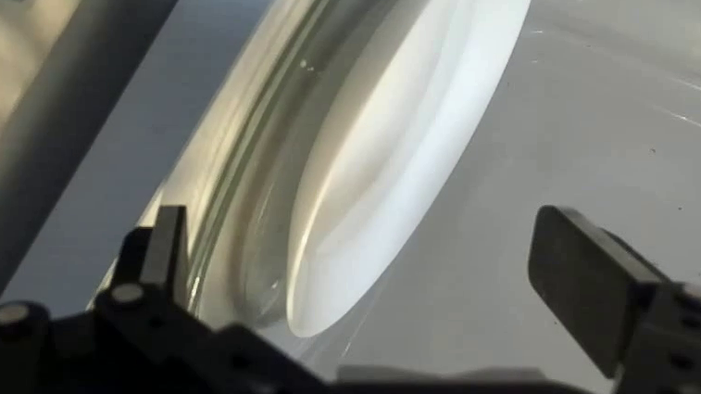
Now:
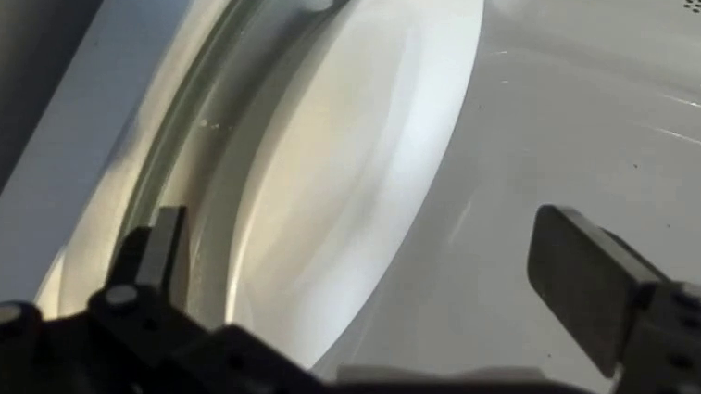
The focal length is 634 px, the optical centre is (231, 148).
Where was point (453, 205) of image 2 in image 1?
[473, 177]
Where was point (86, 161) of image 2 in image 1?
[187, 104]
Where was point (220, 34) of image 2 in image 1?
out of view
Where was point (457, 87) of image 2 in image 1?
[499, 63]
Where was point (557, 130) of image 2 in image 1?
[582, 112]
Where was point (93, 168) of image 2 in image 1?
[194, 111]
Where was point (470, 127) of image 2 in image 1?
[497, 104]
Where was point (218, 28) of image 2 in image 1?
out of view
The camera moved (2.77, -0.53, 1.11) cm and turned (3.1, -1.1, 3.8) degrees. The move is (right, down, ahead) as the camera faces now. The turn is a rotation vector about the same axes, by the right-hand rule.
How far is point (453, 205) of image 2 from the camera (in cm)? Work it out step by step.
Same point in image 1: (473, 177)
Lens distortion: small
Without the rotation = (473, 177) rotated by (-3.1, 1.1, -3.8) degrees = (490, 195)
Disparity in x = 490 - 453 = 37 px
Pixels from centre = 490 - 231 = 259 px
Depth = (focal length * move right - pixels from centre * move ahead) / disparity = (634 * 2.77 - 259 * 1.11) / 37 = (1756.18 - 287.49) / 37 = 1468.69 / 37 = 39.7 cm
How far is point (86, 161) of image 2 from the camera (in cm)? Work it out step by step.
Same point in image 1: (187, 104)
Lens distortion: small
Without the rotation = (187, 104) rotated by (-3.1, 1.1, -3.8) degrees = (198, 141)
Disparity in x = 198 - 86 = 112 px
Pixels from centre = 198 - 231 = -33 px
Depth = (focal length * move right - pixels from centre * move ahead) / disparity = (634 * 2.77 - (-33) * 1.11) / 112 = (1756.18 - (-36.63)) / 112 = 1792.81 / 112 = 16.0 cm
